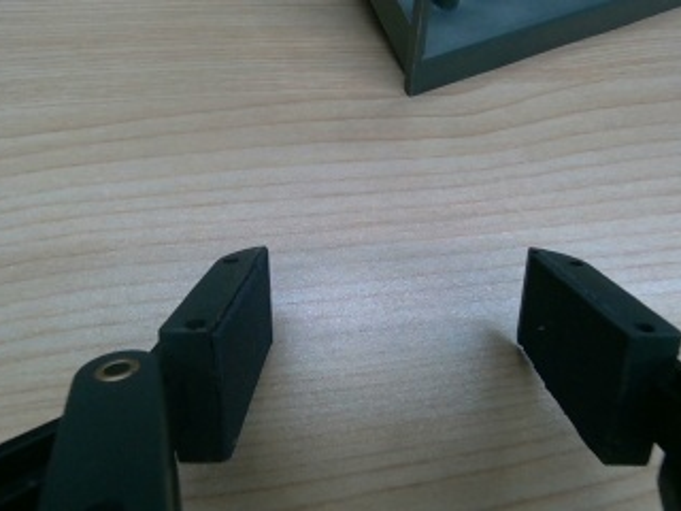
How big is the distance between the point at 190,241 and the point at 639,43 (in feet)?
0.565

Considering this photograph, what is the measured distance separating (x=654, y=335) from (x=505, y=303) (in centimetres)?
5.5

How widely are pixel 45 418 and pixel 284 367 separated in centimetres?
5.3

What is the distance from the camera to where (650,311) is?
0.068 meters

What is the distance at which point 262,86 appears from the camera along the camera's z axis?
153mm

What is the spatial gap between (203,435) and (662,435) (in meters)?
0.067

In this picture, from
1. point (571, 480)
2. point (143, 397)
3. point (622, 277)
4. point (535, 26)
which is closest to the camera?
point (143, 397)

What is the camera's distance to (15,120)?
0.475 ft

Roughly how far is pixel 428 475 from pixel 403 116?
0.340ft

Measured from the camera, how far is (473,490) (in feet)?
0.317

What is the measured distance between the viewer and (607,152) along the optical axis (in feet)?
0.461

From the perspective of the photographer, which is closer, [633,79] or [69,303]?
[69,303]

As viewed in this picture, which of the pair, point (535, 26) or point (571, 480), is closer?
point (571, 480)

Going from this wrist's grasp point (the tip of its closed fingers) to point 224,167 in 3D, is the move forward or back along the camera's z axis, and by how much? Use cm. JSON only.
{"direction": "forward", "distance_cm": 2.3}

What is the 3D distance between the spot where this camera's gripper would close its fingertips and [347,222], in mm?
24

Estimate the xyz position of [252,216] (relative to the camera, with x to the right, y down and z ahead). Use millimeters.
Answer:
(-24, -11, 128)

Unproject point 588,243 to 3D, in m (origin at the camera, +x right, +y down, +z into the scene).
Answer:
(0.068, -0.003, 0.125)

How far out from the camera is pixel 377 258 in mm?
122

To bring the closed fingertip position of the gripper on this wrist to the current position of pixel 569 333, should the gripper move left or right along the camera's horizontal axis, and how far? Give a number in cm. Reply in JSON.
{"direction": "right", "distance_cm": 2.6}

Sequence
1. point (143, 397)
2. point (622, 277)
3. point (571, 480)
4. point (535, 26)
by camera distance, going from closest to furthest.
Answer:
point (143, 397)
point (571, 480)
point (622, 277)
point (535, 26)

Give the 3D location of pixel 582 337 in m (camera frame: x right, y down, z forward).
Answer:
(0.039, 0.013, 0.074)

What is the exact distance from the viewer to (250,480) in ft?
0.320

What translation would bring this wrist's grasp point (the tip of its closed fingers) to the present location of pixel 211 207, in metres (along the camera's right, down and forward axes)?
(-0.049, -0.021, 0.016)

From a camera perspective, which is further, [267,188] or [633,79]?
[633,79]

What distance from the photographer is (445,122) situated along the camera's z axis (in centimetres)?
14.6

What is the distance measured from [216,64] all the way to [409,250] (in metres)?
0.094

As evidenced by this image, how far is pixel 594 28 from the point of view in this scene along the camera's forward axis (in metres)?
0.164
